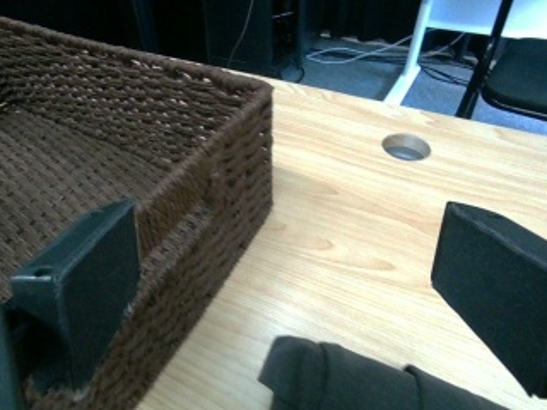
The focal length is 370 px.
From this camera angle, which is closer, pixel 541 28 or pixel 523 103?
pixel 523 103

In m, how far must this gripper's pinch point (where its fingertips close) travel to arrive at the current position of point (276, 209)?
0.23

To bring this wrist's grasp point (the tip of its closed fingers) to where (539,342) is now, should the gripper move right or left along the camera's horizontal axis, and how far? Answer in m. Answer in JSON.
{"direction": "right", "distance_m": 0.046}

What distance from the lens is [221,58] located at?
1.63 metres

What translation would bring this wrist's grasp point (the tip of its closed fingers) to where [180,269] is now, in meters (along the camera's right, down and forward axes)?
(-0.056, 0.031, 0.103)

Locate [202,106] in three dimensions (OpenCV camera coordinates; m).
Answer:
(-0.057, -0.079, 0.295)

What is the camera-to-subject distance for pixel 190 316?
0.24 meters

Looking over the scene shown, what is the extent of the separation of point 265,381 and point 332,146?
0.915 feet

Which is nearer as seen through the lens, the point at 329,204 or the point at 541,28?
the point at 329,204

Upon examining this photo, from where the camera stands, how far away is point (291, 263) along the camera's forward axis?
0.30 m

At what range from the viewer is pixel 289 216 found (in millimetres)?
333

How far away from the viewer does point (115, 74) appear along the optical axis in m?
0.33

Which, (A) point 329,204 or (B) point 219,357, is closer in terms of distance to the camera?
(B) point 219,357

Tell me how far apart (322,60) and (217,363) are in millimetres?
1976

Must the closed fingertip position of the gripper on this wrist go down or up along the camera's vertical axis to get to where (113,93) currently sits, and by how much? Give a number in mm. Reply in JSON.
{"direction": "up", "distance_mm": 113}

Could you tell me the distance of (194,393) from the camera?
0.22 m

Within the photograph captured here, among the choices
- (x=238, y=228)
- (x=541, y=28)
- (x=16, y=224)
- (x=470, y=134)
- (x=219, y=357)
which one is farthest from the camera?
(x=541, y=28)

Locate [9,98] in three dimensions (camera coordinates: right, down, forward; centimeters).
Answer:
(-33.1, -13.4, 44.1)

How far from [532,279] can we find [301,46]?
179.0 centimetres

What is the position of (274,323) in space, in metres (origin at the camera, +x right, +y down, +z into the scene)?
(0.000, 0.083, 0.259)

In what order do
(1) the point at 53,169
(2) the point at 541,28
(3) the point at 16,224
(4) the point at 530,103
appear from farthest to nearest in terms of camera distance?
(2) the point at 541,28
(4) the point at 530,103
(1) the point at 53,169
(3) the point at 16,224

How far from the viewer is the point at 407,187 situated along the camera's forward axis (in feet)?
1.19

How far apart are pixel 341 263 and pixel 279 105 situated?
0.827 feet

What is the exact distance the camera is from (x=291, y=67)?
190.5cm

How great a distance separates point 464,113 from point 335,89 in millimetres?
859

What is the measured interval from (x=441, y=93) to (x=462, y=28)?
268 mm

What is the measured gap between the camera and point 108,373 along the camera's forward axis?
0.18 metres
